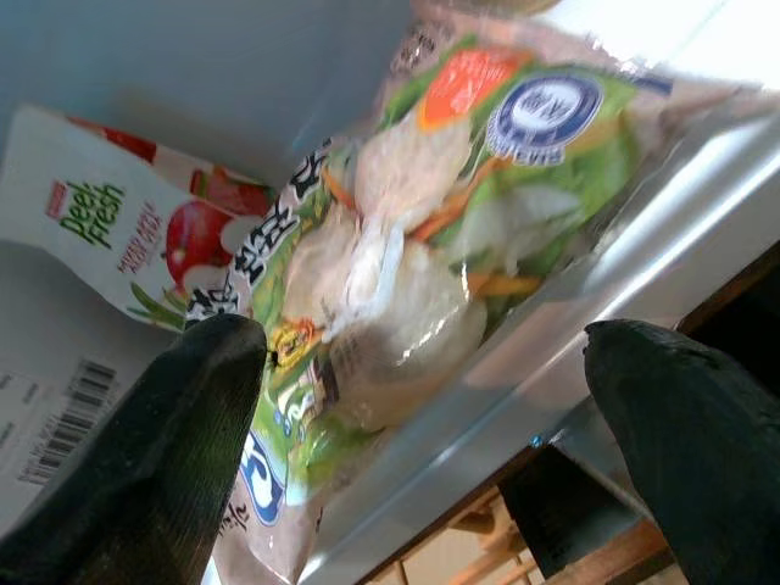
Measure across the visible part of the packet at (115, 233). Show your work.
True size ~ 7.5 cm
Endpoints: (95, 289), (149, 142)
Size in pixels = sqrt((149 - 95)**2 + (289 - 142)**2) = 157 px
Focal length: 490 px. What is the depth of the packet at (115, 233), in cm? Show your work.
Distance = focal length * true size / size in pixels = 490 * 7.5 / 157 = 23.4 cm
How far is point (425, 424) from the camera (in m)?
0.125
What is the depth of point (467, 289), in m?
0.099
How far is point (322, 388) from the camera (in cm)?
11.6
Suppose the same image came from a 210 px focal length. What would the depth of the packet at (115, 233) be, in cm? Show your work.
Distance = focal length * true size / size in pixels = 210 * 7.5 / 157 = 10.0 cm
